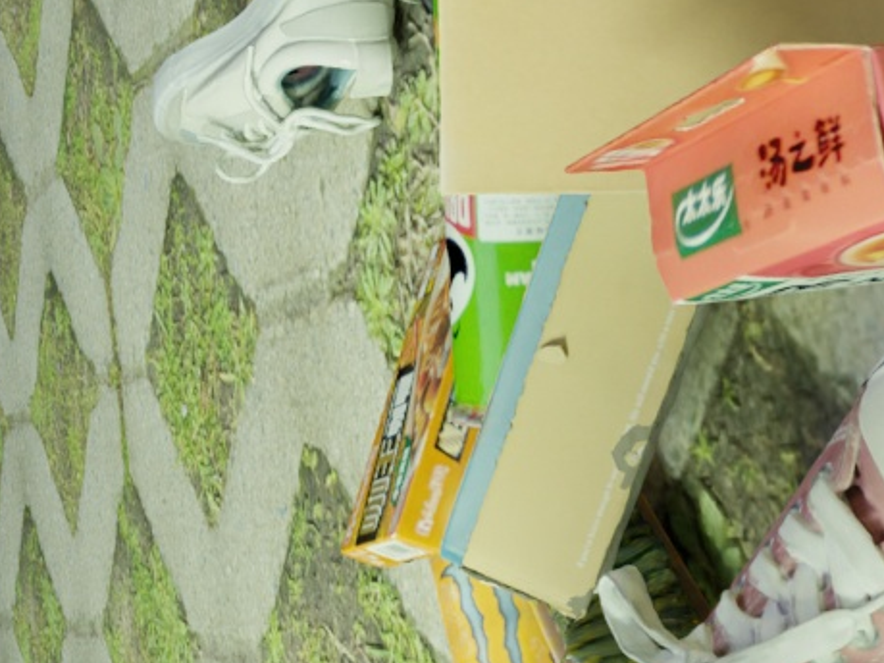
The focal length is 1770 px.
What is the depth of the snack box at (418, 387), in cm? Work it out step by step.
Edge pixels: (463, 247), (372, 566)
True size ≈ 14.7 cm
Size in pixels = √((463 − 372)² + (566 − 247)²) = 332 px
Distance from the camera = focal length × true size / size in pixels = 1770 × 14.7 / 332 = 78.4 cm
